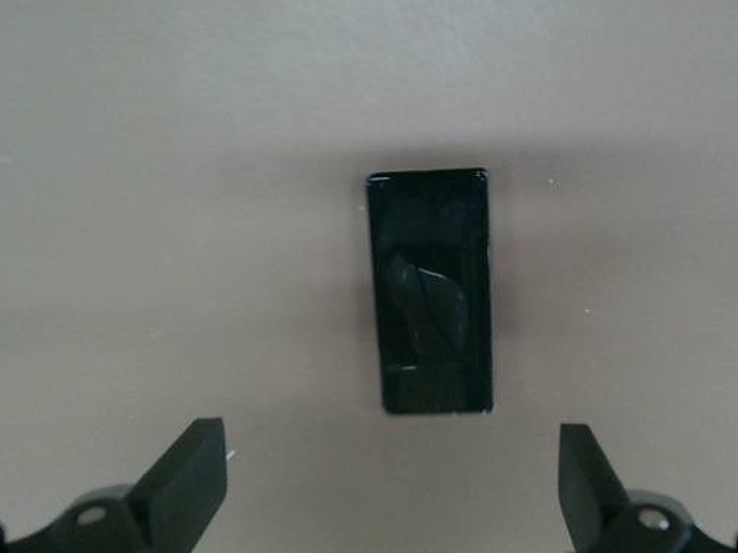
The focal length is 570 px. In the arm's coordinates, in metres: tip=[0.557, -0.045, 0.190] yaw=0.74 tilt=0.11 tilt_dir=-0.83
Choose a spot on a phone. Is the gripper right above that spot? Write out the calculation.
Phone: at (429, 220)
Going straight down, the gripper lands at: (413, 259)
Gap right in the picture ≈ 0.010 m
Gap up in the picture ≈ 0.024 m
Picture right, in the arm's axes = (cos(yaw), sin(yaw)) = (cos(0.74), sin(0.74)) = (0.738, 0.674)
Picture up, in the arm's axes = (-sin(yaw), cos(yaw)) = (-0.674, 0.738)
Move = gap right * picture right + gap up * picture up = 0.010 * (0.738, 0.674) + 0.024 * (-0.674, 0.738) = (-0.009, 0.024) m
Goal = tip + move = (0.557, -0.045) + (-0.009, 0.024) = (0.548, -0.021) m
Distance to move = sqrt((-0.009)^2 + 0.024^2) = 0.026 m
Lined up (within 0.02 m)? 0.026 >= 0.02, so no
